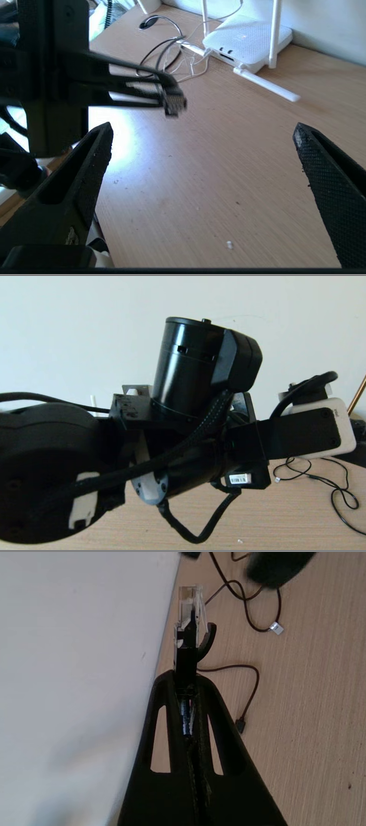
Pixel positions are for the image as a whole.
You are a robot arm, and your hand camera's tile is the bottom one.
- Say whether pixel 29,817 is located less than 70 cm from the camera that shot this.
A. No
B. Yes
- B. Yes
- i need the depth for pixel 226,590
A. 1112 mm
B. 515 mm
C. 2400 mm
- B. 515 mm
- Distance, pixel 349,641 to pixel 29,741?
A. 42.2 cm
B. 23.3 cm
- A. 42.2 cm
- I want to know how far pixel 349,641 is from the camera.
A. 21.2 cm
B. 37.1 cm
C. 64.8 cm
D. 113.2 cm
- B. 37.1 cm
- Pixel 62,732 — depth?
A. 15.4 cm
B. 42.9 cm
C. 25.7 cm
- B. 42.9 cm
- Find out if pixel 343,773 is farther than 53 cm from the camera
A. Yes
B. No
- B. No
